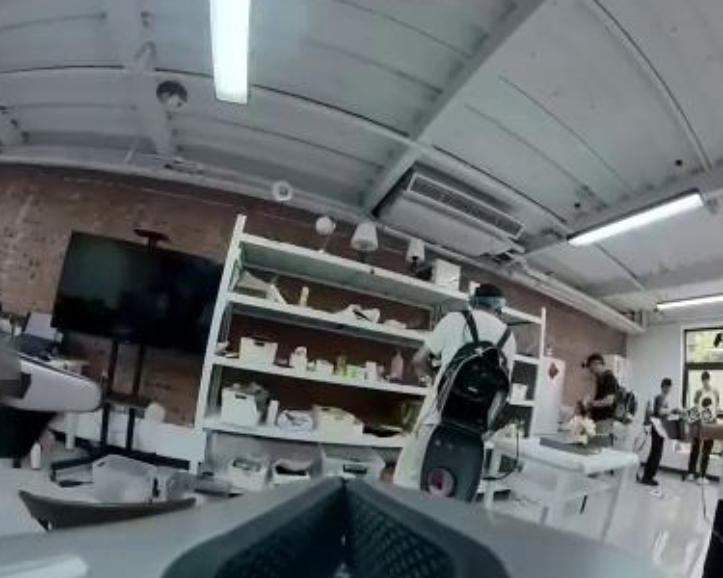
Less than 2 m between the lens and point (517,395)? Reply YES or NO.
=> NO
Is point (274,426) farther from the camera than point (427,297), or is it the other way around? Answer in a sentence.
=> Depth comparison of point (274,426) and point (427,297): the farther is point (427,297).
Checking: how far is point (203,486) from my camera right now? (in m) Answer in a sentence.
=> Point (203,486) is at a depth of 1.42 m.
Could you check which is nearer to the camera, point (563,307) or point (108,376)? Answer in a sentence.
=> Weighing point (563,307) against point (108,376) for camera distance, the nearer is point (108,376).
